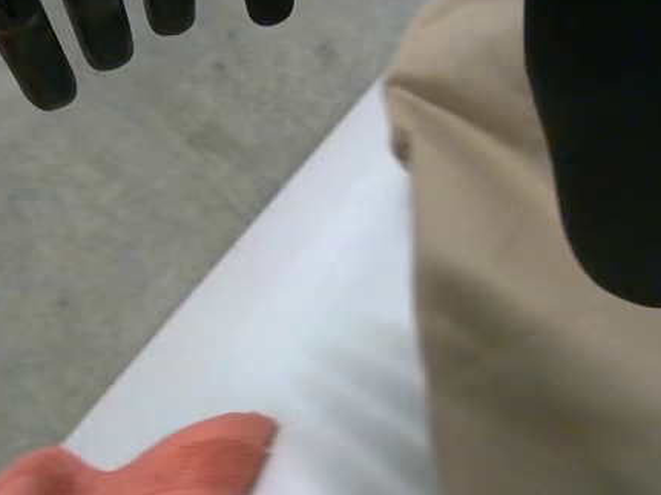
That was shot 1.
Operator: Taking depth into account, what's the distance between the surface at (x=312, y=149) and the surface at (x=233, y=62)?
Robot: approximately 140 millimeters
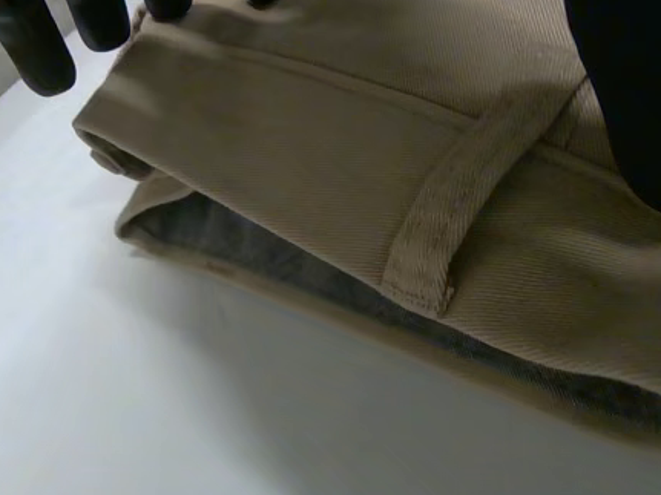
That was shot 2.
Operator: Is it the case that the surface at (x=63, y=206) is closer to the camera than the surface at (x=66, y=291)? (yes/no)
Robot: no
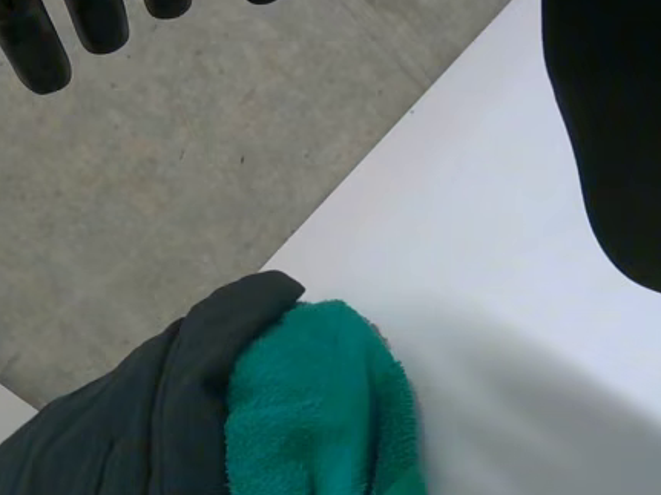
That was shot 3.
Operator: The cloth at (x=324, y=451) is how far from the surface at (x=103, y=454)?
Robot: approximately 122 millimeters
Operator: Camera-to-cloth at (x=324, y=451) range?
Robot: approximately 269 millimeters
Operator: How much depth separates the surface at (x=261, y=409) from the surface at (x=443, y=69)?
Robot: approximately 408 millimeters
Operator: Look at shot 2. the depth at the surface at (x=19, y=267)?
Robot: approximately 241 millimeters
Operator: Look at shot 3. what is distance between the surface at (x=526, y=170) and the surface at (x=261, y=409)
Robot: approximately 229 millimeters
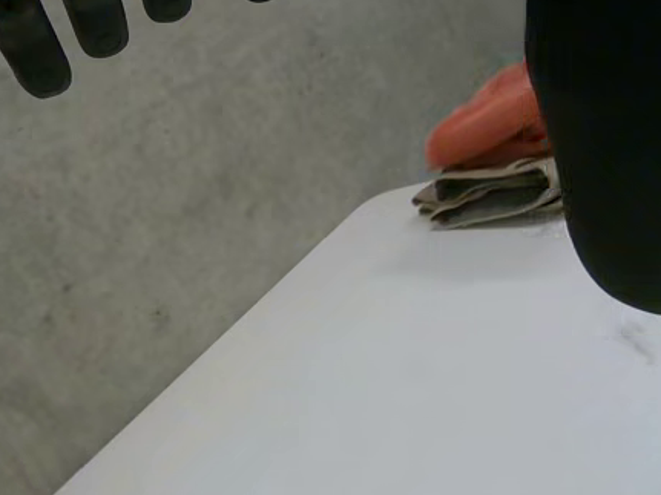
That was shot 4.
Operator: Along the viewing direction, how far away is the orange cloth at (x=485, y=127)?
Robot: approximately 640 millimeters
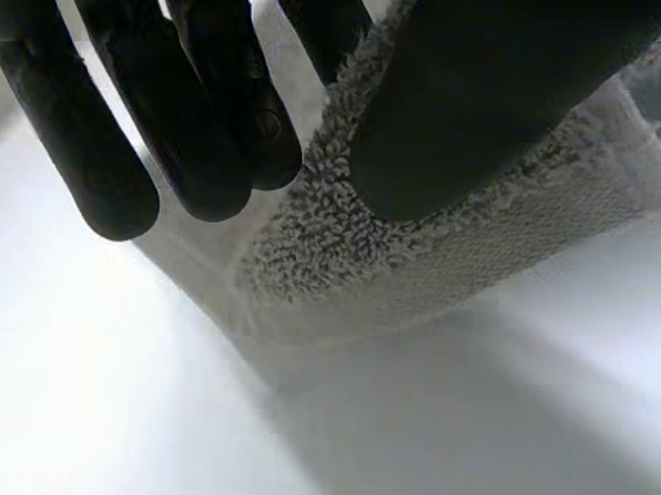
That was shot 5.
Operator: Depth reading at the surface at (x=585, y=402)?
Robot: approximately 205 millimeters
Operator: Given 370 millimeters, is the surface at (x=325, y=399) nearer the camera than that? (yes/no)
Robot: yes
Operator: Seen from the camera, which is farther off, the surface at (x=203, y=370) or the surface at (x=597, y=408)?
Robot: the surface at (x=203, y=370)
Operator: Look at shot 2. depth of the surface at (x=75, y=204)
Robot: approximately 254 millimeters
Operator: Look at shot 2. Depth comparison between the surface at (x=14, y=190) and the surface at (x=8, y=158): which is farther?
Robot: the surface at (x=8, y=158)
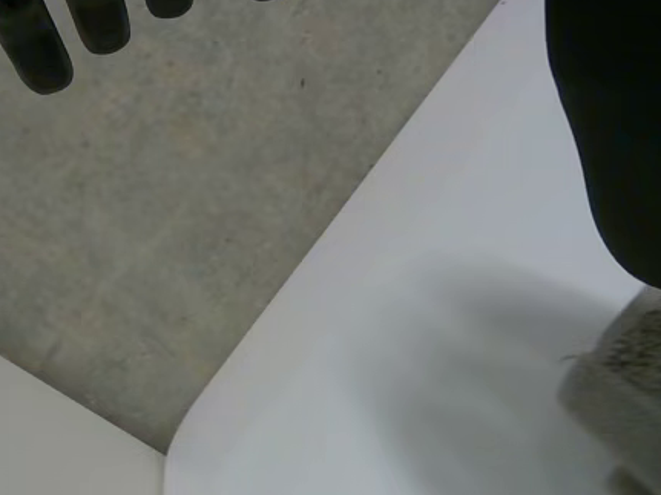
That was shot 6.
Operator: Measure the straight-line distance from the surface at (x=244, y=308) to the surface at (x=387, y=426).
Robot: approximately 309 millimeters
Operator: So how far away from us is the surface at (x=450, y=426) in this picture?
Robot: approximately 248 millimeters
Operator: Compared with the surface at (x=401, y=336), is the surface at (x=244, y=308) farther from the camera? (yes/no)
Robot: yes
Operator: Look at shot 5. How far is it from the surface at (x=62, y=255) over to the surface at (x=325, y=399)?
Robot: approximately 254 millimeters
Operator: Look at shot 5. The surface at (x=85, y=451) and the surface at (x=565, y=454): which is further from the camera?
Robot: the surface at (x=85, y=451)
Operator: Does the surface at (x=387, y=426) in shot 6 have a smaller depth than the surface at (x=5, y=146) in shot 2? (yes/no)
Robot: yes
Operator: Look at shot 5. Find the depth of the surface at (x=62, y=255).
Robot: approximately 412 millimeters
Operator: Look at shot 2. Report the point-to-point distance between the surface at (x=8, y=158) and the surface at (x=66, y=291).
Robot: approximately 200 millimeters
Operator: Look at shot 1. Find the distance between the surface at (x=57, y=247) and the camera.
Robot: approximately 612 millimeters
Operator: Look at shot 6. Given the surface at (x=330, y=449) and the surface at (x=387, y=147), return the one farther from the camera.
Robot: the surface at (x=387, y=147)
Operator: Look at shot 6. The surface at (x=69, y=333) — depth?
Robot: approximately 537 millimeters
